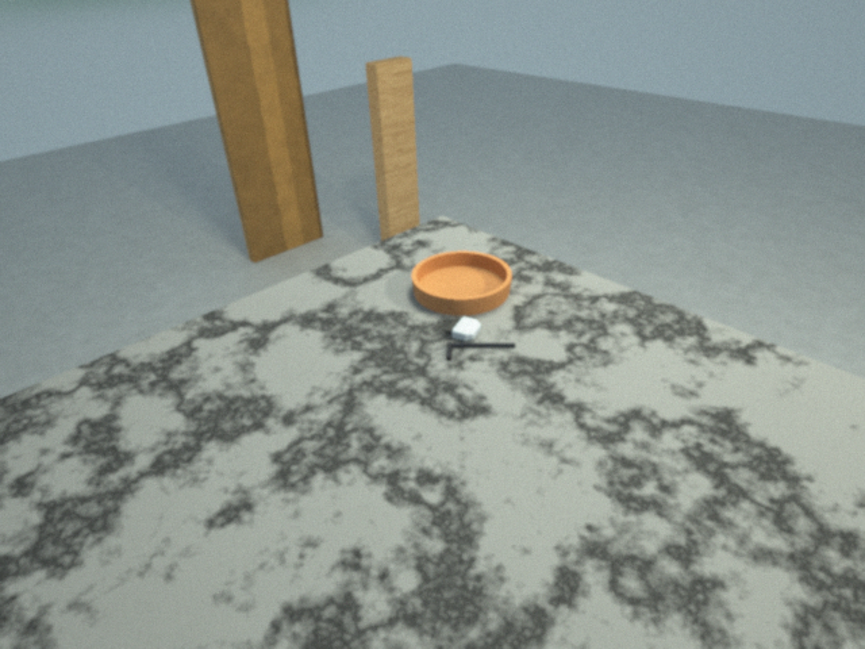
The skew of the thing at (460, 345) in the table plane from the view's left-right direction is 3 deg.
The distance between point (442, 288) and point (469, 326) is 80 millimeters.
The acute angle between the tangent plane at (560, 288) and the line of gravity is 90 deg.
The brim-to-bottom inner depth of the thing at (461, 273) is 15 millimeters.
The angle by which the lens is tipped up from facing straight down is 56 deg.
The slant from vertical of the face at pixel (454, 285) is 90 deg.
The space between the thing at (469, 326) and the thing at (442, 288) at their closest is 11 millimeters.
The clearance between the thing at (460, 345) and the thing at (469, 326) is 5 millimeters.
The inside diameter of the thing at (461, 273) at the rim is 90 millimeters.
